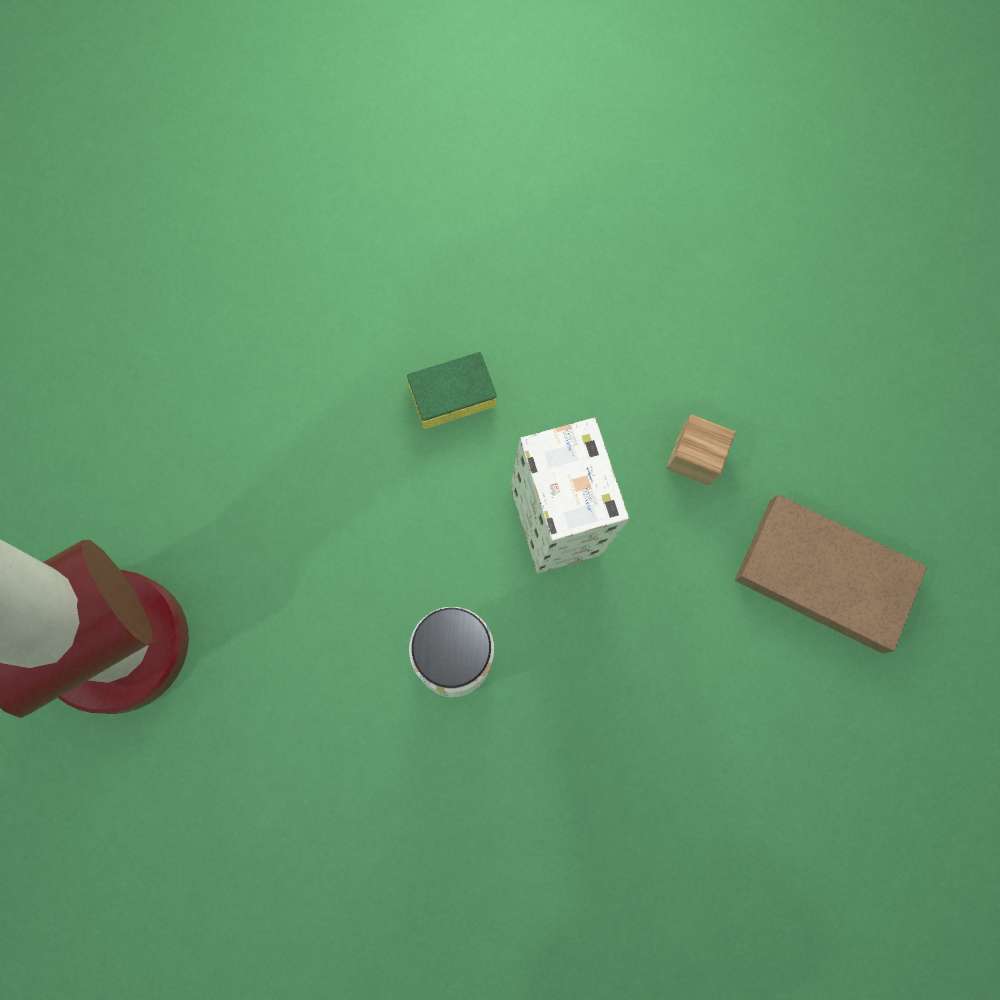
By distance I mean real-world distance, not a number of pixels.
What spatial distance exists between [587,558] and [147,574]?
46.5 cm

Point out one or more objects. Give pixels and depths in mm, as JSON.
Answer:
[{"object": "jar", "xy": [451, 651], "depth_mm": 824}, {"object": "cube", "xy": [701, 450], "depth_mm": 982}]

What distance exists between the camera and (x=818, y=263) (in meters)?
1.097

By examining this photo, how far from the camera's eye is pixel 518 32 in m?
1.159

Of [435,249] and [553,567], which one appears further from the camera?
[435,249]

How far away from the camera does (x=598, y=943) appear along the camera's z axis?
910mm

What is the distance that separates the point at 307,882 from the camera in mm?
913

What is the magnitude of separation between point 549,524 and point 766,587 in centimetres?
28.4

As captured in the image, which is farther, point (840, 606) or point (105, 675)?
point (840, 606)

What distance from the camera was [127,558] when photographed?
0.984 m

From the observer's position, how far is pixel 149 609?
0.937 metres

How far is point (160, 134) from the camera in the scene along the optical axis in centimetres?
110.6

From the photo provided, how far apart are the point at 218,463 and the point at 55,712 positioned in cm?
30.1

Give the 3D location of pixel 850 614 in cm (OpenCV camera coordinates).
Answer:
(36.4, 11.9, 96.7)

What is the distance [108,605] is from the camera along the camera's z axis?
0.771 metres

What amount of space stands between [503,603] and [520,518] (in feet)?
0.307

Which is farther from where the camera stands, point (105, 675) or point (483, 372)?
point (483, 372)

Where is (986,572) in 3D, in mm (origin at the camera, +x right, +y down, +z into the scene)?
(530, 79, 1014)
